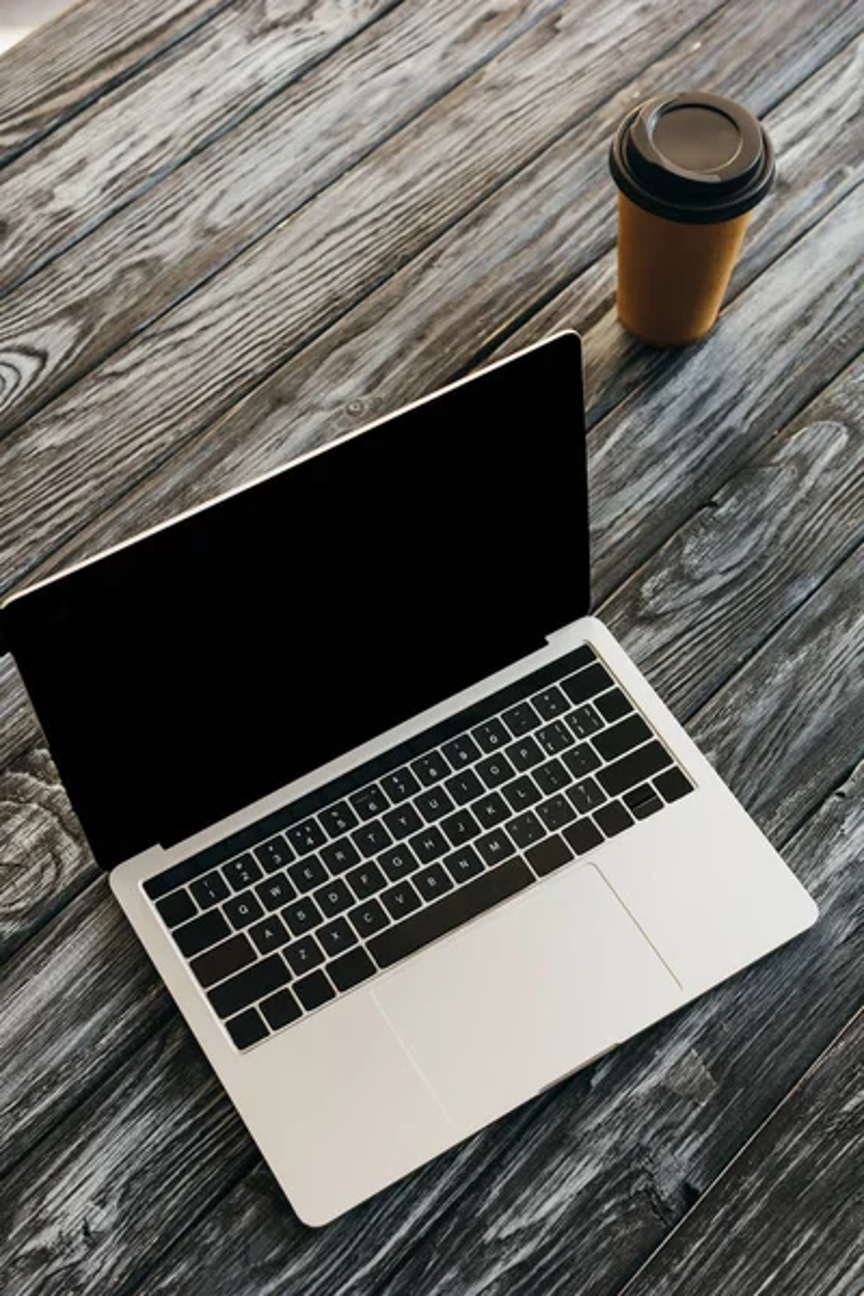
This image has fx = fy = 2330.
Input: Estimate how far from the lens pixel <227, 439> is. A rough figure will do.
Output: 53 in
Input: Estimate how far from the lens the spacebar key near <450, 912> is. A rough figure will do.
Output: 47 in
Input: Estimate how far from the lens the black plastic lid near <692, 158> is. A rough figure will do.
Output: 50 in
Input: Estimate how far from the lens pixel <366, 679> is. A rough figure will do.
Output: 48 in
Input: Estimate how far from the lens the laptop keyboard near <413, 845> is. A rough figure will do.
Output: 47 in
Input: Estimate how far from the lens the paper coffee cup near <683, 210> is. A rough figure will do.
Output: 49 in
